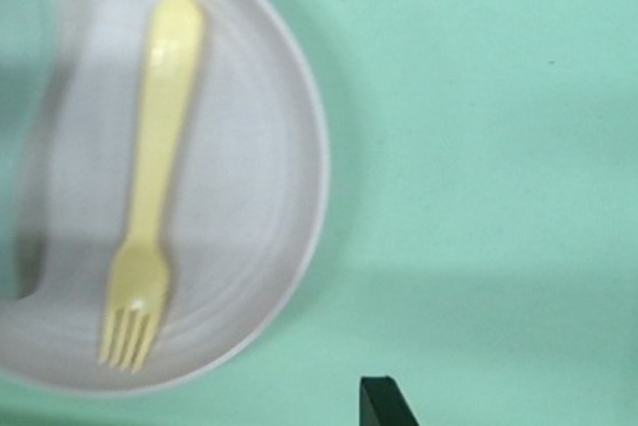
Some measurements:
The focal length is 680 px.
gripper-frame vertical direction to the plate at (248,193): up
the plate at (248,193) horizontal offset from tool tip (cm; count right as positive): 2.4
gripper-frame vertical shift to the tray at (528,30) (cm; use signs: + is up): 9.4
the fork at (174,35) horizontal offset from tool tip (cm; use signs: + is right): -0.7
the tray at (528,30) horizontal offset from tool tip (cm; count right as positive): 13.5
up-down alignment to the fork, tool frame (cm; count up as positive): 9.2
